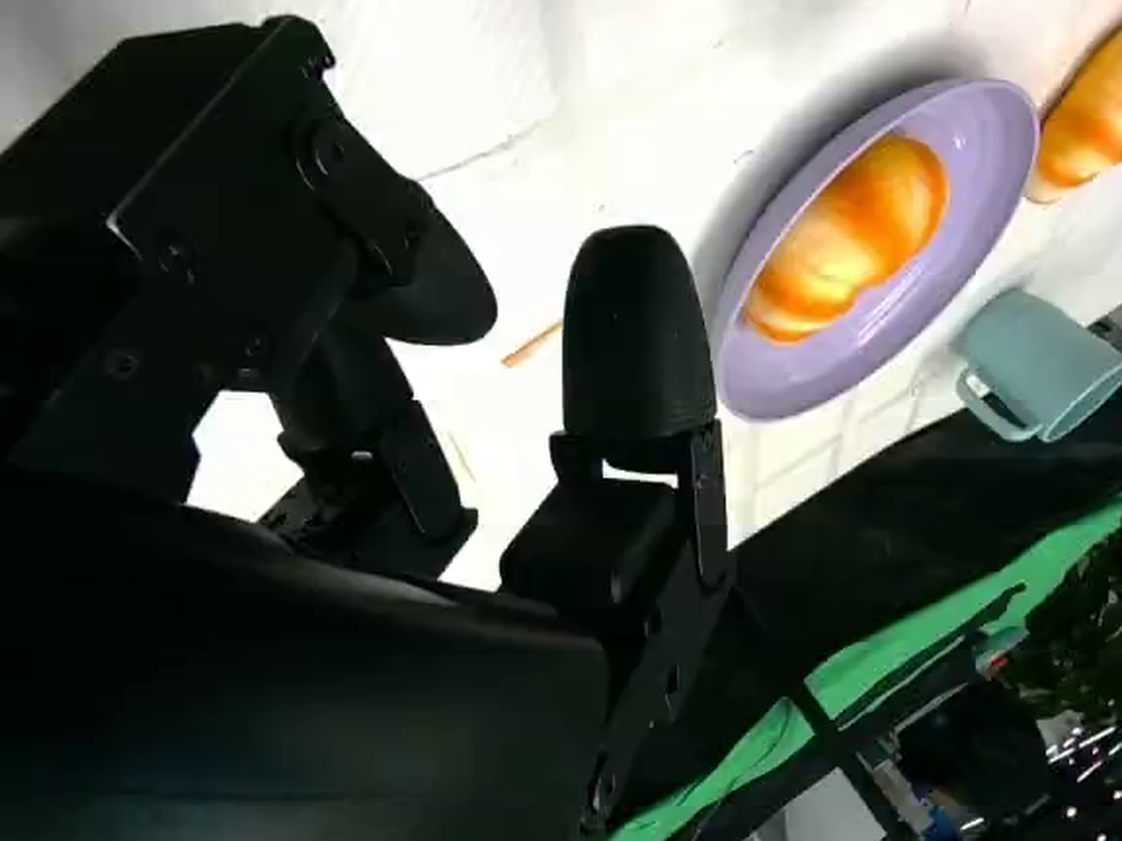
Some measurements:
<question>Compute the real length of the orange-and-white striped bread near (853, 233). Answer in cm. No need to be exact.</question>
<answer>10</answer>
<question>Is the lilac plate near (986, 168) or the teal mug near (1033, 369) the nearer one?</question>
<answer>lilac plate</answer>
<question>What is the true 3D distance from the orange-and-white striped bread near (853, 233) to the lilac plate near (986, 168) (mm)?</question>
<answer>123</answer>
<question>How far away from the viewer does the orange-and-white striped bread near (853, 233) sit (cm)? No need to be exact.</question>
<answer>31</answer>
